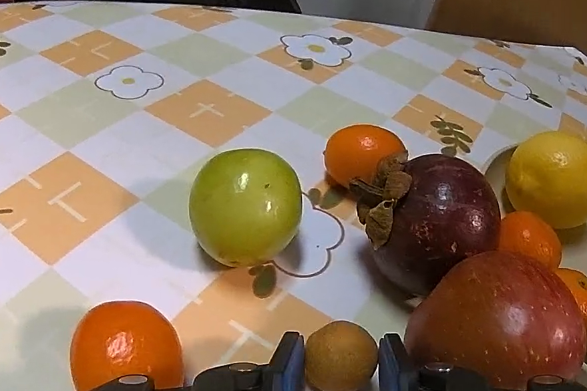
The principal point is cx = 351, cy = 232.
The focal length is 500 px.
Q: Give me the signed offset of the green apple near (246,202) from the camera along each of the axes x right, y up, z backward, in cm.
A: [-3.5, 0.9, -18.3]
